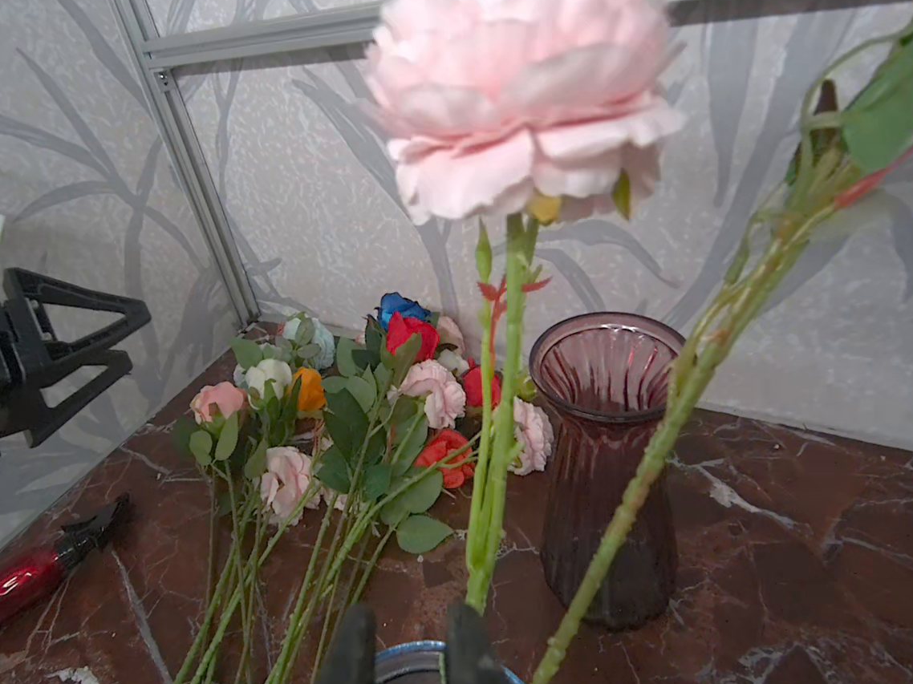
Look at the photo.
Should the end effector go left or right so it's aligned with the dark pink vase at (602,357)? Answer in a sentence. To line up with the dark pink vase at (602,357), the gripper must shift right.
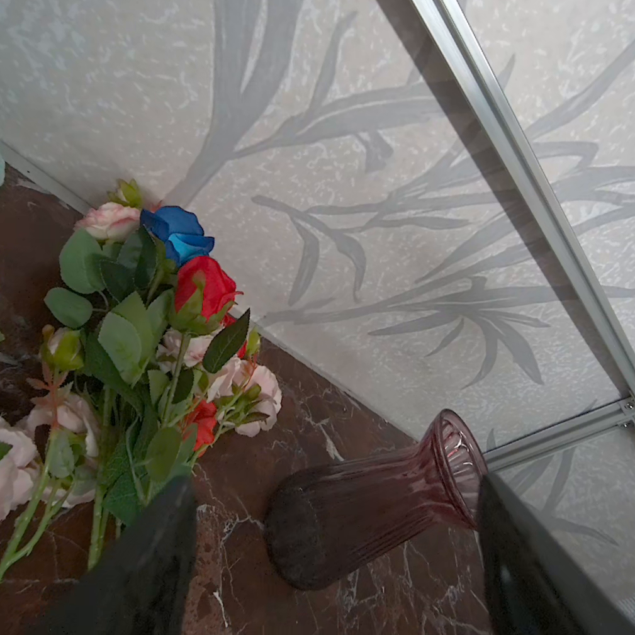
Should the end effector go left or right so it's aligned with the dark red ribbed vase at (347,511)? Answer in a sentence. To line up with the dark red ribbed vase at (347,511), the gripper must shift right.
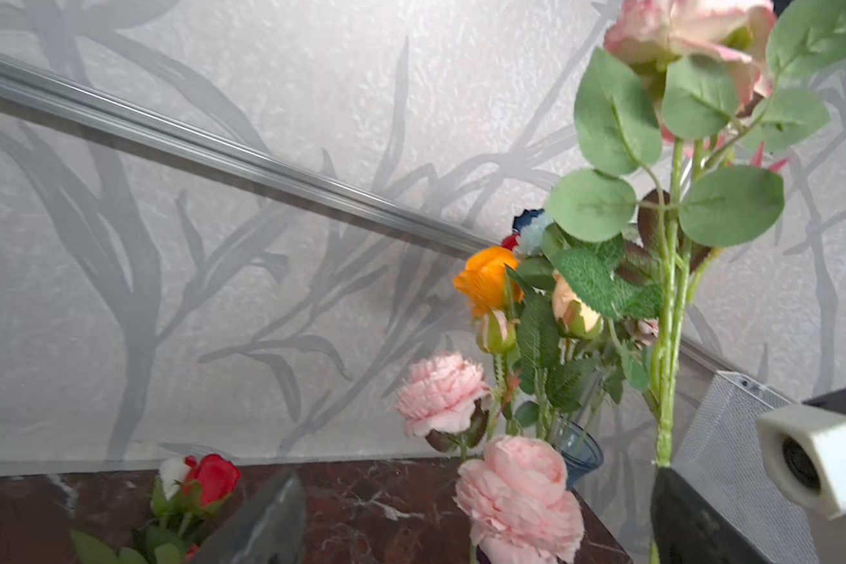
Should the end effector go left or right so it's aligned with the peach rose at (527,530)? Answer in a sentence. To line up with the peach rose at (527,530), the gripper must shift right.
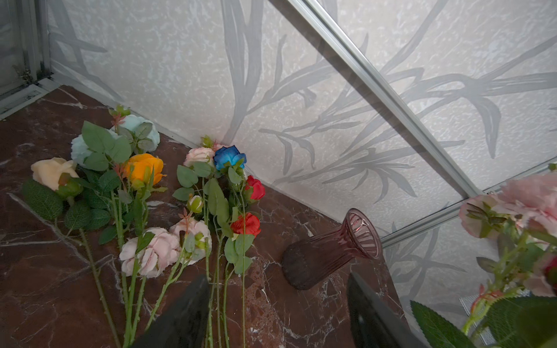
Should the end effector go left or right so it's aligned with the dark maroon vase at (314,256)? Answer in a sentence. To line up with the dark maroon vase at (314,256), the gripper must shift right.
